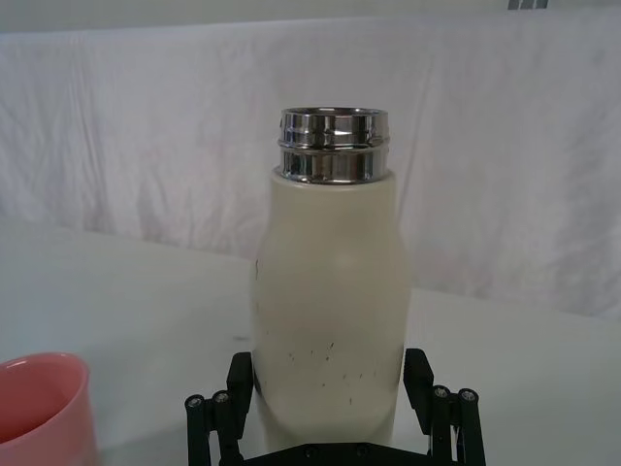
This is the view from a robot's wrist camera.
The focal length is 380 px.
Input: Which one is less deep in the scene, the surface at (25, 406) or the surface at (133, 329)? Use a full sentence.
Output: Between the surface at (25, 406) and the surface at (133, 329), the one that comes first in depth is the surface at (25, 406).
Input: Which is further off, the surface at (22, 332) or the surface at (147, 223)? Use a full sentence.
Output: Of the surface at (22, 332) and the surface at (147, 223), the more remote from the camera is the surface at (147, 223).
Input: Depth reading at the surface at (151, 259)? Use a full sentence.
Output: Looking through the camera, the surface at (151, 259) is about 549 millimeters away.
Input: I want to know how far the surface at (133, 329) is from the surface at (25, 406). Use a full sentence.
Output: The direct distance between the surface at (133, 329) and the surface at (25, 406) works out to 169 millimeters.
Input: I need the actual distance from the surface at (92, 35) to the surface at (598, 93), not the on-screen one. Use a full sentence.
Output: The Euclidean distance from the surface at (92, 35) to the surface at (598, 93) measures 687 millimeters.
